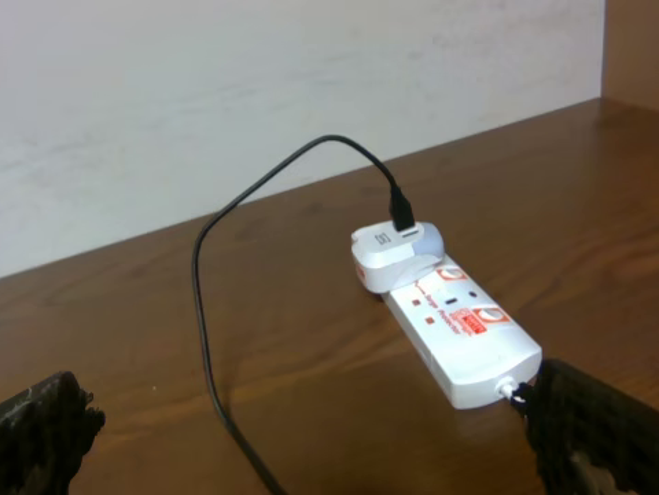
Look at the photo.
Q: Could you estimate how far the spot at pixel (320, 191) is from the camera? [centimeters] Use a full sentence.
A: The estimated depth of the spot at pixel (320, 191) from the camera is 59.2 cm.
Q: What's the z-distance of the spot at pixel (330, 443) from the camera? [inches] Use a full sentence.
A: The depth of the spot at pixel (330, 443) is 10.9 in.
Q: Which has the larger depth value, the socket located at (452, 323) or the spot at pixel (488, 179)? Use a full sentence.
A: Of the two, the socket located at (452, 323) and the spot at pixel (488, 179), the farther is the spot at pixel (488, 179).
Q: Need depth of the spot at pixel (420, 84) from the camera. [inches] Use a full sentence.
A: The camera is separated from the spot at pixel (420, 84) by 23.3 in.
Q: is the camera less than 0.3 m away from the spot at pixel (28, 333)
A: Nope
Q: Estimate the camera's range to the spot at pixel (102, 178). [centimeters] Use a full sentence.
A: The distance between the lens and the spot at pixel (102, 178) is 54.2 cm.
